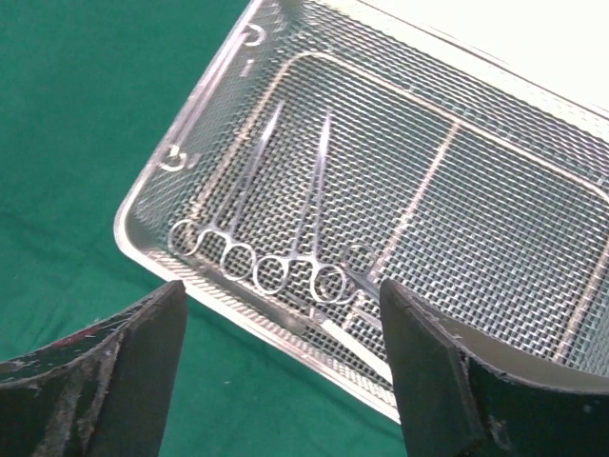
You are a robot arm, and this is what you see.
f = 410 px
> Please find the distance between the green cloth located at (43, 85) and the gripper's fingertips. [centimetres]
36.3 centimetres
